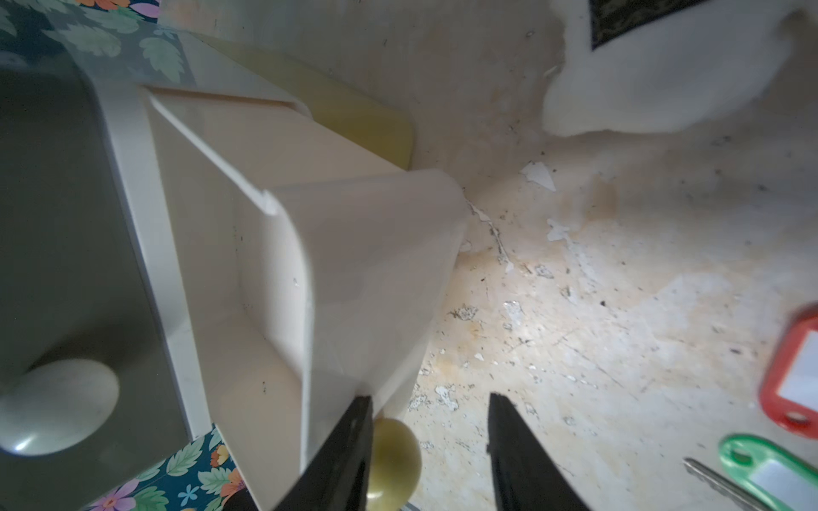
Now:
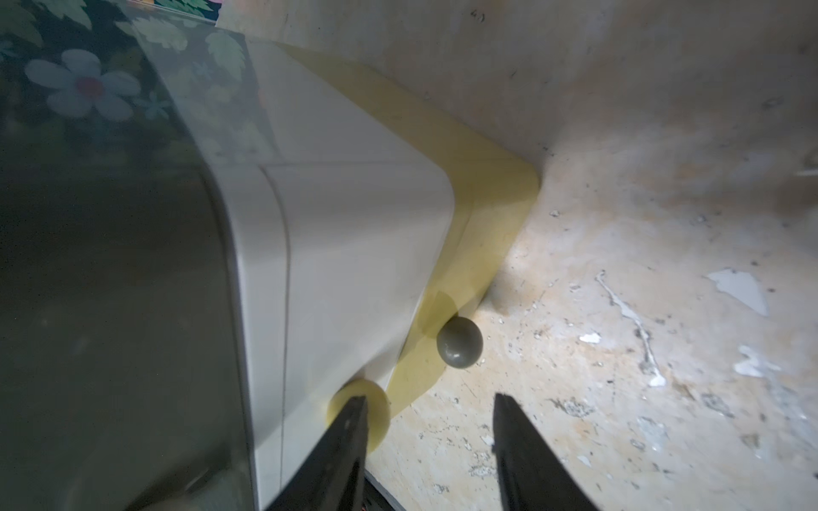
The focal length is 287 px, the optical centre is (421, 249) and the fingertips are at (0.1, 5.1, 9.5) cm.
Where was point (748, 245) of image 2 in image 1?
[537, 140]
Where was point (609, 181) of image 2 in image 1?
[455, 114]
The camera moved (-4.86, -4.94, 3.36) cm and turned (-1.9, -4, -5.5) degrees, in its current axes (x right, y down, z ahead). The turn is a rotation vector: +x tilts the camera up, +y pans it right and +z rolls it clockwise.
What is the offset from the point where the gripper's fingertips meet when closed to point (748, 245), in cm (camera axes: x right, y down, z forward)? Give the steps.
Match in image 1: (537, 140)
Lens distortion: small
Without the rotation = (537, 140) rotated by (1.9, 4, 5.5) degrees = (574, 138)
Disparity in x = 574 - 748 = -174 px
Pixels from centre = 574 - 421 = 153 px
Depth = (focal length · move right - pixels from centre · move ahead) / disparity = (287 · (-4.86) - 153 · 3.36) / (-174) = (-1394.82 - 514.08) / (-174) = -1908.9 / (-174) = 11.0 cm
Right of the camera = (x - centre x) · depth / focal length = (748 - 421) · 11.0 / 287 = 12.5 cm
Down from the camera = (y - centre y) · depth / focal length = (245 - 249) · 11.0 / 287 = -0.2 cm
From the fingertips = (right, down, depth) - fingertips = (12.5, -0.2, 11.0) - (0.1, 5.1, 9.5) = (12.4, -5.3, 1.5) cm
Between the fingers? no
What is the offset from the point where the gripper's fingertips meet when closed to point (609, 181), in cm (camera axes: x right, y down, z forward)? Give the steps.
Match in image 1: (455, 114)
Lens distortion: small
Without the rotation = (455, 114) rotated by (1.9, 4, 5.5) degrees = (490, 105)
Disparity in x = 490 - 609 = -119 px
Pixels from centre = 490 - 421 = 69 px
Depth = (focal length · move right - pixels from centre · move ahead) / disparity = (287 · (-4.86) - 69 · 3.36) / (-119) = (-1394.82 - 231.84) / (-119) = -1626.66 / (-119) = 13.7 cm
Right of the camera ≈ 9.0 cm
Down from the camera ≈ -3.0 cm
From the fingertips = (right, down, depth) - fingertips = (9.0, -3.0, 13.7) - (0.1, 5.1, 9.5) = (8.9, -8.1, 4.2) cm
Between the fingers? no
